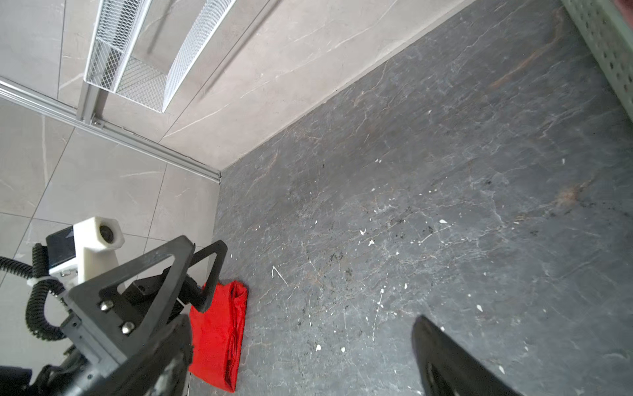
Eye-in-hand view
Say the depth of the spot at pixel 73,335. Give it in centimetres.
Close to 15.1 cm.

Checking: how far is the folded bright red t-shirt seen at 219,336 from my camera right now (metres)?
Estimated at 0.556 m.

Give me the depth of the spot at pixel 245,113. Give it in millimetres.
That's 650 mm.

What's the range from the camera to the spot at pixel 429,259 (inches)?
The camera is 12.4 in from the spot at pixel 429,259.

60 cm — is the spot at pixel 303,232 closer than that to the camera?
Yep

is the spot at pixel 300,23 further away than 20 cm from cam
Yep

